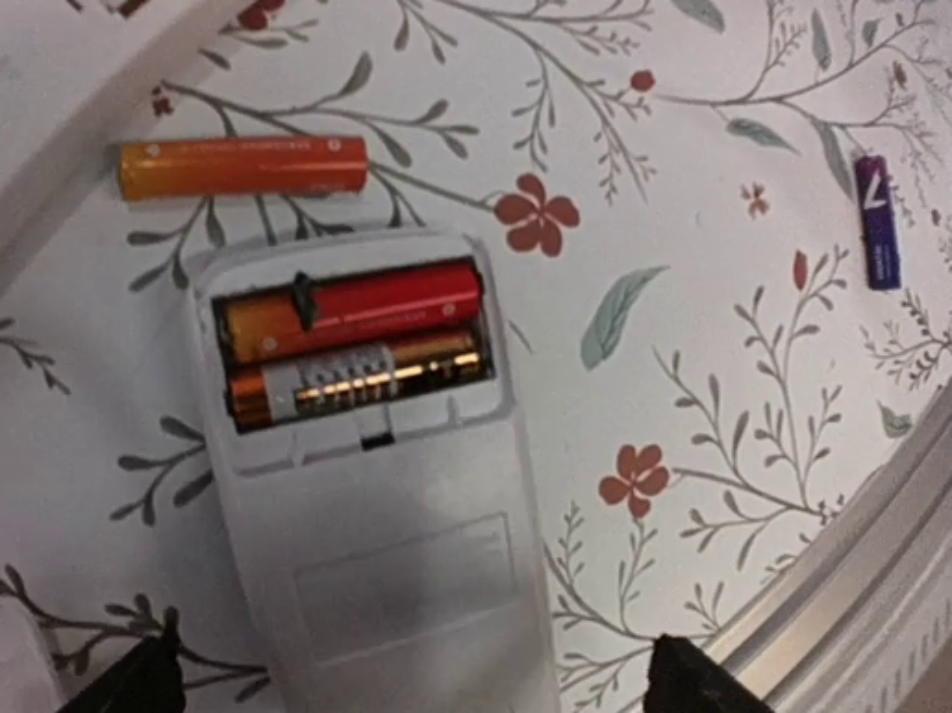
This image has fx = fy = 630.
Query: Suppose a coordinate system puts the small dark battery at (876, 217) at a higher x than the white remote control at (382, 589). Toward which image side, left or right, does x increase?
[A] left [B] right
Result: B
Query: Someone meant to say 'the left one' of the white remote control at (382, 589) and the small dark battery at (876, 217), as the camera sees them, but said 'the right one' by mistake. Which did they intend, the small dark battery at (876, 217) or the white remote control at (382, 589)?
[A] the small dark battery [B] the white remote control
Result: B
Query: Rotate this image 180 degrees: would the white remote control at (382, 589) then appear lower than the small dark battery at (876, 217)?
[A] no [B] yes
Result: A
Query: To get the small dark battery at (876, 217) sharp after focusing on the loose orange battery at (243, 163), would the focus have to move closer in?
[A] no [B] yes
Result: A
